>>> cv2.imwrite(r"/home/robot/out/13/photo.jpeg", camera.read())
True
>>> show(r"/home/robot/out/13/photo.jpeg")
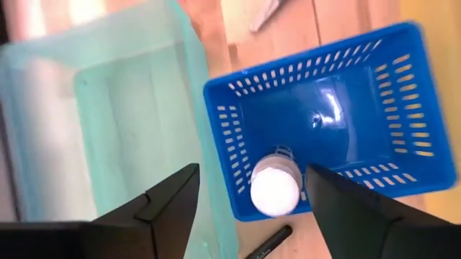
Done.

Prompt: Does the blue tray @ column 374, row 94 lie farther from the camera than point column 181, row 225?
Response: Yep

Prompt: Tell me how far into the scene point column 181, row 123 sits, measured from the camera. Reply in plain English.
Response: Approximately 24.8 centimetres.

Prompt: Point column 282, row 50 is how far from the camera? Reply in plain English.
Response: Depth: 22.3 centimetres.

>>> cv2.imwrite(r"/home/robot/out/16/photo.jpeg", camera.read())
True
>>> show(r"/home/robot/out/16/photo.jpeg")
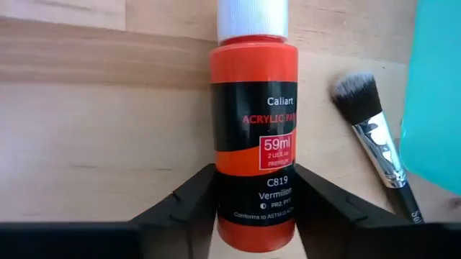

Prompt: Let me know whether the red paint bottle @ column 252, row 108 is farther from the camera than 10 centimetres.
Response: Nope

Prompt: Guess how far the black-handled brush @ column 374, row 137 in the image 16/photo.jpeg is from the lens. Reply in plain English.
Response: Somewhere near 12.4 centimetres.

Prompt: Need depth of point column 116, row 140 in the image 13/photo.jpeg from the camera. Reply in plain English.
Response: Depth: 26.7 centimetres.

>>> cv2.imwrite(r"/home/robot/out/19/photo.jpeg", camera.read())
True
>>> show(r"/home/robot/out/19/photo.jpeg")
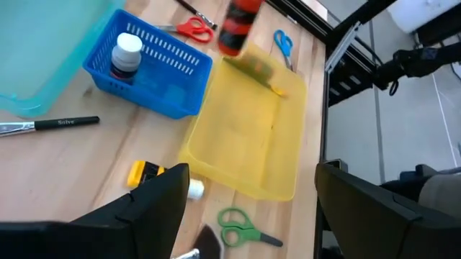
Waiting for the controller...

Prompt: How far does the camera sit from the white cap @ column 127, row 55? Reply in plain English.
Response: About 26.8 centimetres.

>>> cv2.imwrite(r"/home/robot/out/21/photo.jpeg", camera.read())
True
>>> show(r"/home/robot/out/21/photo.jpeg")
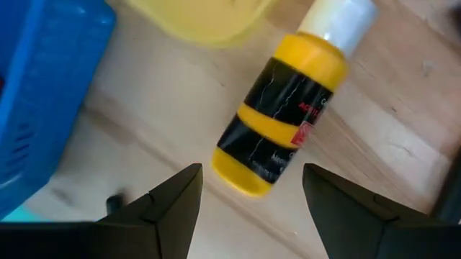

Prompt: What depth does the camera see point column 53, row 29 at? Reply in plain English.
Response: That's 8.7 centimetres.

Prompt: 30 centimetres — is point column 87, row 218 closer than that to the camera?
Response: Yep

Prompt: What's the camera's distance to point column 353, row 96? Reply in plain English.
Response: Approximately 12.8 centimetres.

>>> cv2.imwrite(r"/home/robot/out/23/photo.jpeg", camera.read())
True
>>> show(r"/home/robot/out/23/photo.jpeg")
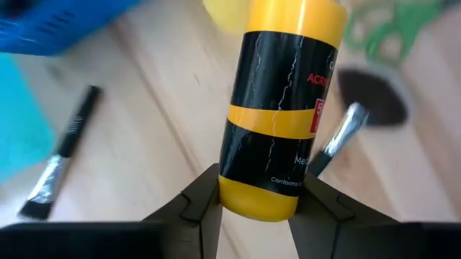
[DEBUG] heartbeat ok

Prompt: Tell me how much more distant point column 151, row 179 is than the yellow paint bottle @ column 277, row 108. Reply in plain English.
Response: 13.6 centimetres behind.

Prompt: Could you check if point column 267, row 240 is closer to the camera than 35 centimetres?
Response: Yep

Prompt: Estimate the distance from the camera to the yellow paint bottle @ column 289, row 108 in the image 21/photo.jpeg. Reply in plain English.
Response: It's about 10.3 centimetres away.

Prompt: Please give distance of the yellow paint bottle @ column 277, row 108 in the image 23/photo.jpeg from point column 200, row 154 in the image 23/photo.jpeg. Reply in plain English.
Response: approx 14.3 centimetres

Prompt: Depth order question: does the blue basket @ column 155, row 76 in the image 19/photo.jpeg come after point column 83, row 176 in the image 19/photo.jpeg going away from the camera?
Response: Yep

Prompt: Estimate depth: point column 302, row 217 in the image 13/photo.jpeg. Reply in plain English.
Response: Maybe 22.6 centimetres.

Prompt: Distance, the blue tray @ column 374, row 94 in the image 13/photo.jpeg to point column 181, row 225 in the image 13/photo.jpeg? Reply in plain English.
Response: 20.1 centimetres

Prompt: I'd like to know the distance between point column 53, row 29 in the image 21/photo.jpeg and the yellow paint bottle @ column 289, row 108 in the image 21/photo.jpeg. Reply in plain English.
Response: approx 9.8 centimetres

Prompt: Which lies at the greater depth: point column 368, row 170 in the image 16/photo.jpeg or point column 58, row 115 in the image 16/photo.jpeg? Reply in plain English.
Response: It's point column 368, row 170 in the image 16/photo.jpeg.

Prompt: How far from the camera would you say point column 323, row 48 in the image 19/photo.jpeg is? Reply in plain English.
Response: I'd say 70.1 centimetres.

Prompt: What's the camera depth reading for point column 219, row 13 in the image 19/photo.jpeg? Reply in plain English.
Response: The depth is 51.4 centimetres.

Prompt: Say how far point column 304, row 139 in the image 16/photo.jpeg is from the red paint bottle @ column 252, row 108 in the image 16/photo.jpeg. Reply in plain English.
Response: My estimate is 5.1 centimetres.

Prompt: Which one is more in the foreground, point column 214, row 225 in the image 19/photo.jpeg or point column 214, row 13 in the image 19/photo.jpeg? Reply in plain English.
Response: Looks like point column 214, row 225 in the image 19/photo.jpeg.

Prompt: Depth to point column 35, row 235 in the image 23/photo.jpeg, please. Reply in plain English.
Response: I'd estimate 3.4 centimetres.

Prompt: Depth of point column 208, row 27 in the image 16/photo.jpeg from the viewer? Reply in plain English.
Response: The camera is 9.7 centimetres from point column 208, row 27 in the image 16/photo.jpeg.

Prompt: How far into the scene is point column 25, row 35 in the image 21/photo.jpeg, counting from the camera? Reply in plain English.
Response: Depth: 8.1 centimetres.

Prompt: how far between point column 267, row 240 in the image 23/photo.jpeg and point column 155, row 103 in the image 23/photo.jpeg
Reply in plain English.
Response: That's roughly 15.6 centimetres.

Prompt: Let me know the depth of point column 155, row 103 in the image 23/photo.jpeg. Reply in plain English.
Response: About 20.6 centimetres from the camera.

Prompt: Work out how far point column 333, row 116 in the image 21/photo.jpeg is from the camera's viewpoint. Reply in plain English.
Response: 13.1 centimetres from the camera.

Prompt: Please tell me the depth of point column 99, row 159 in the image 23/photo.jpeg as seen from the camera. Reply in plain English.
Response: The depth is 20.9 centimetres.

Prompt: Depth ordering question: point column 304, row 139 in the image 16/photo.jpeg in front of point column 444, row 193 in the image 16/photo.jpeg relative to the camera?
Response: Yep

